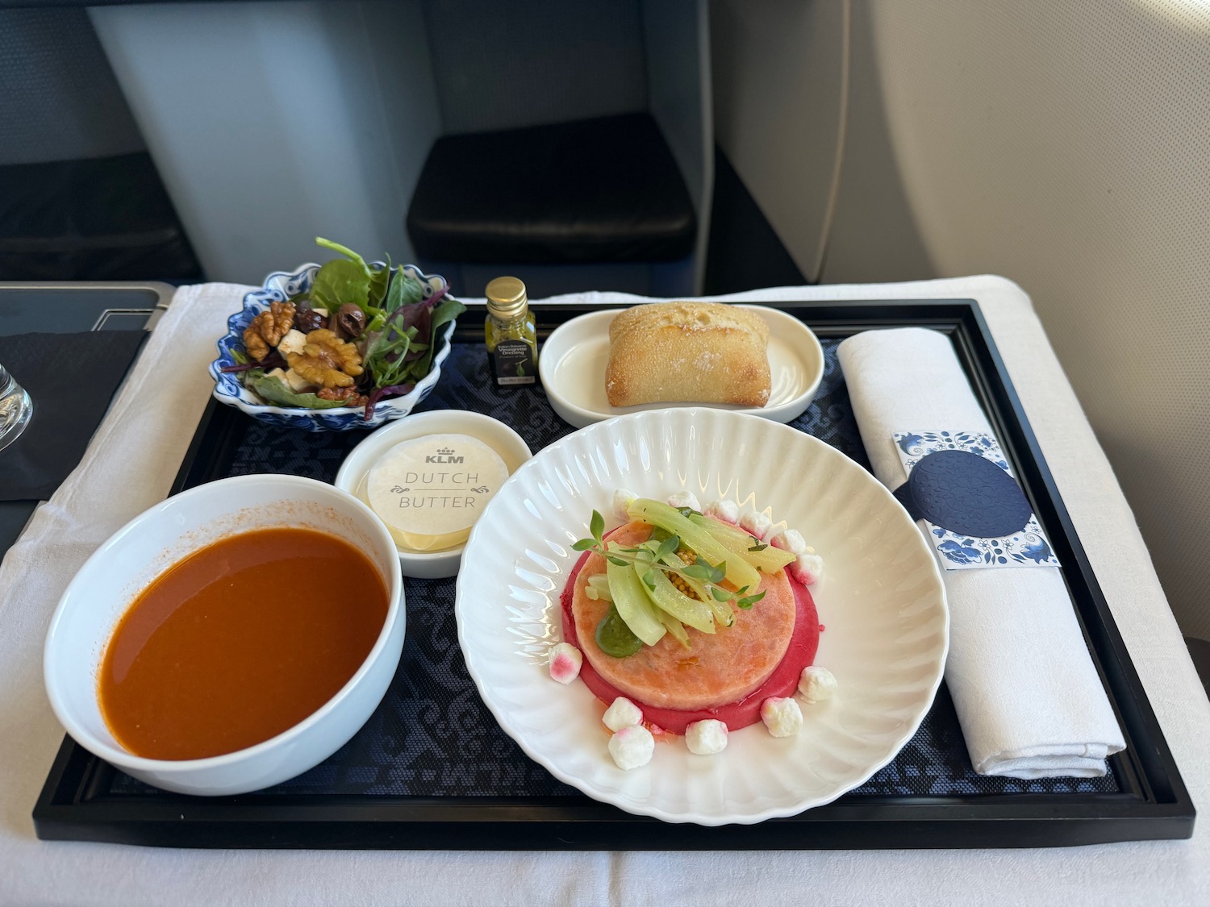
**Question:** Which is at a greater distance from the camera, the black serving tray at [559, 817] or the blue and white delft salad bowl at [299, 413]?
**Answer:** blue and white delft salad bowl

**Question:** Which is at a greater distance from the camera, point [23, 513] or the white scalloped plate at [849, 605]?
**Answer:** point [23, 513]

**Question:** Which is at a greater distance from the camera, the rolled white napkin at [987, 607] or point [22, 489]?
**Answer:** point [22, 489]

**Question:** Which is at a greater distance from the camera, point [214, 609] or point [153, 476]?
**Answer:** point [153, 476]

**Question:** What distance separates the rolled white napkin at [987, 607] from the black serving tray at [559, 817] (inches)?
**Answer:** 7.3

